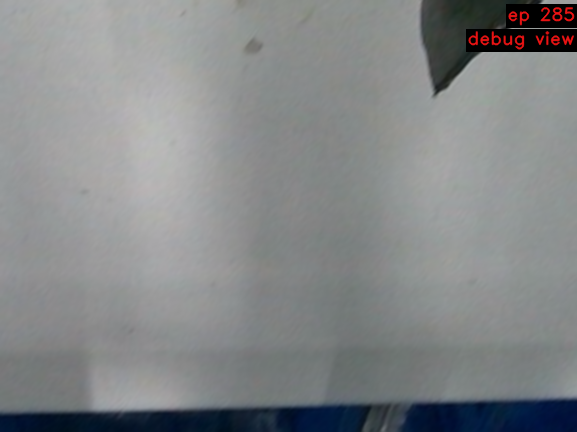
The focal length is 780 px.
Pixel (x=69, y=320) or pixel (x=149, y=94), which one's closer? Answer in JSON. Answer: {"value": "pixel (x=149, y=94)"}
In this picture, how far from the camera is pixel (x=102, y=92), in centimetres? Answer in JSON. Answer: {"value_cm": 25.4}
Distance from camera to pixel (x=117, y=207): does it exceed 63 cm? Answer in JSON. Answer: {"value": false}
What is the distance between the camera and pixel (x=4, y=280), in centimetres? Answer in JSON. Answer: {"value_cm": 28.9}
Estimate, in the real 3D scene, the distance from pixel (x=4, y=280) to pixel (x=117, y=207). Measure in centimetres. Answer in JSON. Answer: {"value_cm": 5.6}
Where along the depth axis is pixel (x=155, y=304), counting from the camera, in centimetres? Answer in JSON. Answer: {"value_cm": 30.9}
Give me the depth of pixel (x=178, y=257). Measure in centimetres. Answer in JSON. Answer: {"value_cm": 29.8}
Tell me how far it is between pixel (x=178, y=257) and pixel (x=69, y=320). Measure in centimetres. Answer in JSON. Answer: {"value_cm": 5.4}
